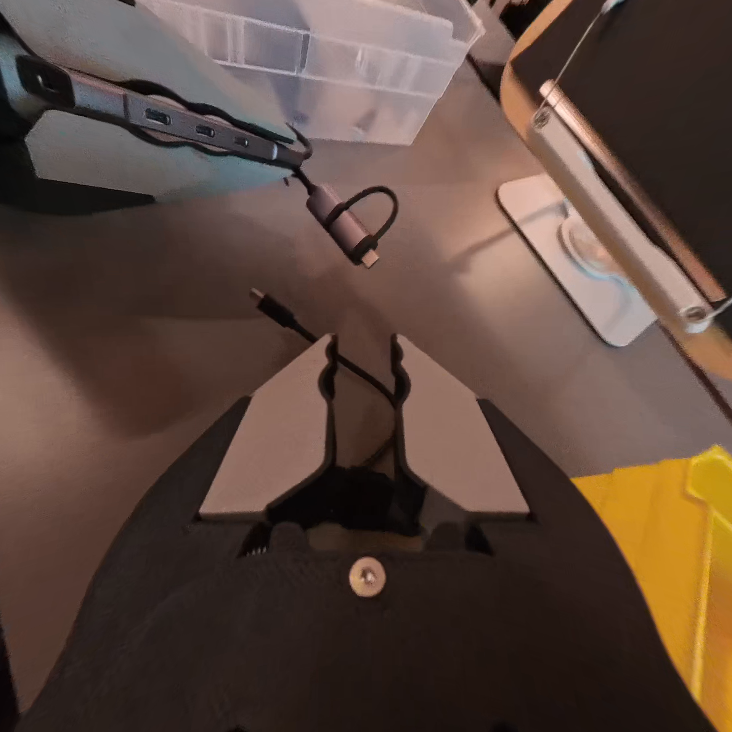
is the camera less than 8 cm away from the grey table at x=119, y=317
nope
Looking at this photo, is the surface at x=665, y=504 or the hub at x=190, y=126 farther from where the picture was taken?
the surface at x=665, y=504
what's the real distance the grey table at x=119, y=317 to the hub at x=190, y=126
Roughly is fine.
approx. 12 cm
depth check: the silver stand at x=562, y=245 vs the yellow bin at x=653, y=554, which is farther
the silver stand
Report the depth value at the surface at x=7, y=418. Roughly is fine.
approx. 15 cm
